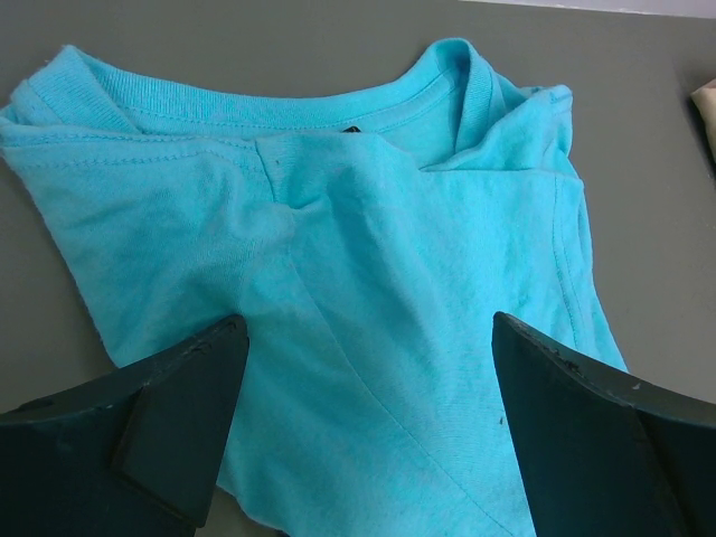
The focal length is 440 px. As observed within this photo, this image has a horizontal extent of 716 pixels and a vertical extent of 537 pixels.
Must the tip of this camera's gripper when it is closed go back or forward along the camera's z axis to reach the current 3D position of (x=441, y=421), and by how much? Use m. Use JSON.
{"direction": "forward", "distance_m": 0.024}

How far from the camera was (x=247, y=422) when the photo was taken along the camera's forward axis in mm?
145

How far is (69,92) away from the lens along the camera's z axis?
132mm

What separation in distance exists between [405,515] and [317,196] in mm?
120

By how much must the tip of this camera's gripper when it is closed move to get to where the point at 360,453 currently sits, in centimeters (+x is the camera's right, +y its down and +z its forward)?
(-0.2, 4.6, 0.4)

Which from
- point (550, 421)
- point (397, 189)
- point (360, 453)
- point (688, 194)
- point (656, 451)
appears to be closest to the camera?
point (656, 451)

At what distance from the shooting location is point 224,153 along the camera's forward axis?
0.484 feet

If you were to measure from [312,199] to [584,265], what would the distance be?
159mm

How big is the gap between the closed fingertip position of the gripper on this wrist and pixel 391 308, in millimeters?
22

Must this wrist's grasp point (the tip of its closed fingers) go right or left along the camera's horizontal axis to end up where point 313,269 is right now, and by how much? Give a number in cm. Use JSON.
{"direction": "left", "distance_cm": 1.9}

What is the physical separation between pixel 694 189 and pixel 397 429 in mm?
350

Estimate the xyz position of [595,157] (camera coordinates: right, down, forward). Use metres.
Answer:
(0.157, -0.076, 0.293)

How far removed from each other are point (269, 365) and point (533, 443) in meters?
0.086

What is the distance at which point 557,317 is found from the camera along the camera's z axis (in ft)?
0.724

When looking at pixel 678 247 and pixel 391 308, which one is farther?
pixel 678 247

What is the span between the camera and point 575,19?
0.318m

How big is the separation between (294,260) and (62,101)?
86 mm

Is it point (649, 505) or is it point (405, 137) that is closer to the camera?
point (649, 505)

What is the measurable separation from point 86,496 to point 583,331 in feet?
0.727

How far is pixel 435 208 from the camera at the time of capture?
198 millimetres

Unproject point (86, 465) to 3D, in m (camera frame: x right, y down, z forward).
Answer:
(-0.043, 0.030, 0.067)

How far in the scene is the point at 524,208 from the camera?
0.219 metres

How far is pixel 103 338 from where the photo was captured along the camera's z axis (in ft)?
0.431

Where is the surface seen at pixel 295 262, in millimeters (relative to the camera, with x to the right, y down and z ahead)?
(-24, -3, 158)

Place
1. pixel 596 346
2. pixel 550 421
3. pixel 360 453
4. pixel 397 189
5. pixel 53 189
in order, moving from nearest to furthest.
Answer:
1. pixel 550 421
2. pixel 53 189
3. pixel 360 453
4. pixel 397 189
5. pixel 596 346

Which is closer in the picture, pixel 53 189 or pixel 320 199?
pixel 53 189

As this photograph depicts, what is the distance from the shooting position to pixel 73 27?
14.6cm
